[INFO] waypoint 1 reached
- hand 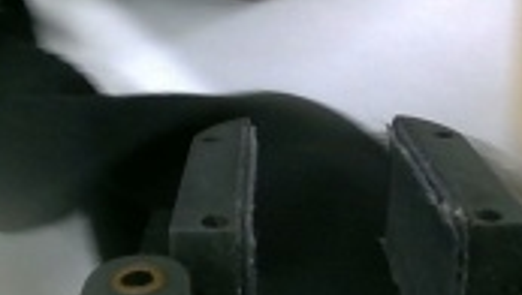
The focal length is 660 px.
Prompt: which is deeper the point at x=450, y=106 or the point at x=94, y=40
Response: the point at x=94, y=40

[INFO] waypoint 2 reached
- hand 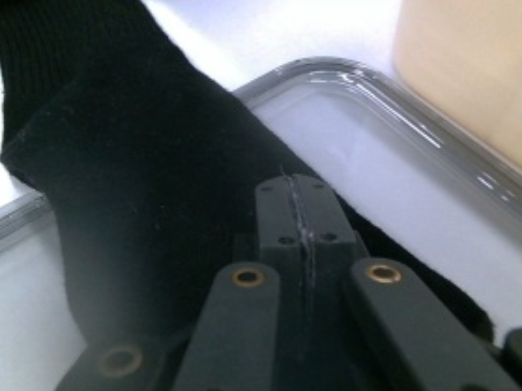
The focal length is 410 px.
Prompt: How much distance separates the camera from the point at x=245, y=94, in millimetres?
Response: about 156 mm

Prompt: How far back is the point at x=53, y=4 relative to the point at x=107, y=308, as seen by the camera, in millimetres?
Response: about 79 mm

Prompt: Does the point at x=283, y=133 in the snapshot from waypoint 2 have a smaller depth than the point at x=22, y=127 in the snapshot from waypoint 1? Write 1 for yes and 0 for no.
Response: 1

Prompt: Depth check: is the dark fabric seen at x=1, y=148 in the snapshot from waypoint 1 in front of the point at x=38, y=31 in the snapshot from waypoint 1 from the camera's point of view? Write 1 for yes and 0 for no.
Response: 1

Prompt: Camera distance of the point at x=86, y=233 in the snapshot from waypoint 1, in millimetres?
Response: about 172 mm

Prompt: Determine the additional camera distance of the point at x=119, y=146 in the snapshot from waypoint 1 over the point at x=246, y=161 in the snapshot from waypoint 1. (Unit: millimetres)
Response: about 71 mm

